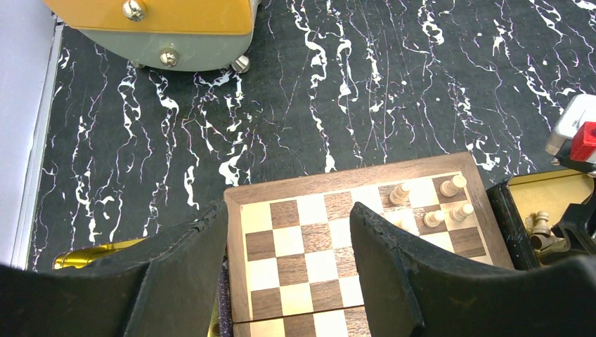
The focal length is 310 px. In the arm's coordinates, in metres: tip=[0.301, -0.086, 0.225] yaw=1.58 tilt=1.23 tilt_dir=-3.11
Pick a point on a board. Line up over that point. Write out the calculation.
Board: at (290, 254)
Going straight down, the gripper lands at: (300, 247)
Error right in the image ≈ -0.011 m
Error up in the image ≈ -0.007 m
Image right, in the arm's axes = (cos(yaw), sin(yaw)) = (cos(1.58), sin(1.58)) = (-0.009, 1.000)
Image up, in the arm's axes = (-sin(yaw), cos(yaw)) = (-1.000, -0.009)
Move = error right × image right + error up × image up = -0.011 × (-0.009, 1.000) + (-0.007) × (-1.000, -0.009) = (0.007, -0.011) m
Target = tip + move = (0.301, -0.086) + (0.007, -0.011) = (0.308, -0.097) m
Distance to move = √(0.007² + (-0.011)²) = 0.013 m
Lined up already (within 0.02 m)? 0.013 < 0.02, so yes
